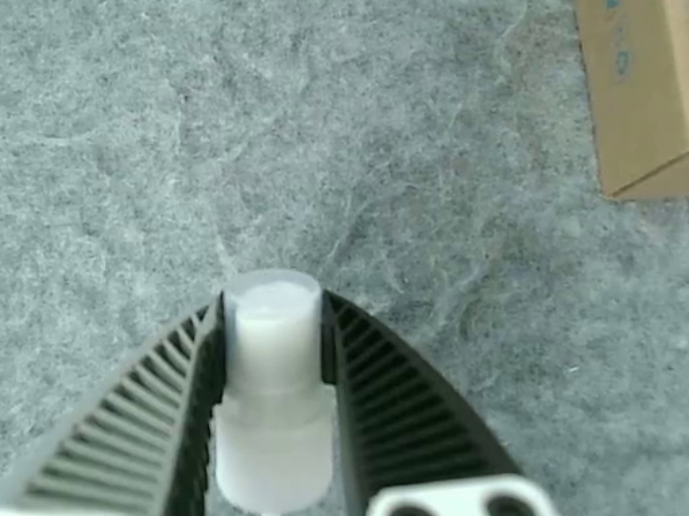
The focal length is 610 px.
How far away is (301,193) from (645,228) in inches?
4.38

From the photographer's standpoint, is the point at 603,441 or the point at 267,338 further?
the point at 603,441

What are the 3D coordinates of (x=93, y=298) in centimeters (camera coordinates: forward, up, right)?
(20.3, -1.4, -8.5)

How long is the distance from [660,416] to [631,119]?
9.0 cm

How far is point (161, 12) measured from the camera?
0.713 feet

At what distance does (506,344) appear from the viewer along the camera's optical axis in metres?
0.196

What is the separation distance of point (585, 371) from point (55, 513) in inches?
6.41

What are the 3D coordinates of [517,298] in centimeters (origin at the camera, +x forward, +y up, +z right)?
(19.8, -1.3, 5.5)

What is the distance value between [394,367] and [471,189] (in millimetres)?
109

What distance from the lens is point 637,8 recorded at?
0.181 m

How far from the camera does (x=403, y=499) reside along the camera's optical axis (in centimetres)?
7.8

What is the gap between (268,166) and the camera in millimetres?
205

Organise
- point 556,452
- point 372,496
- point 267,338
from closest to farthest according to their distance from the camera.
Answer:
1. point 372,496
2. point 267,338
3. point 556,452

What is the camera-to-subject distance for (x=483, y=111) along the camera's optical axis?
0.208 metres

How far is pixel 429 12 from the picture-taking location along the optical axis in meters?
0.214

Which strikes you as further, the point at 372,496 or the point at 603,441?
the point at 603,441

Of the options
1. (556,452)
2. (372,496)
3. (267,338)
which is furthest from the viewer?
(556,452)

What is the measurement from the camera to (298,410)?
0.418 feet

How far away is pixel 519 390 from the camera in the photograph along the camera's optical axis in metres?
0.194

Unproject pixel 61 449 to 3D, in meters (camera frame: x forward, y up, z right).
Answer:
(0.087, -0.028, -0.041)

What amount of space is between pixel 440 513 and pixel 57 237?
17.5 cm

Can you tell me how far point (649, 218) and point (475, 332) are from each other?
6.7 centimetres
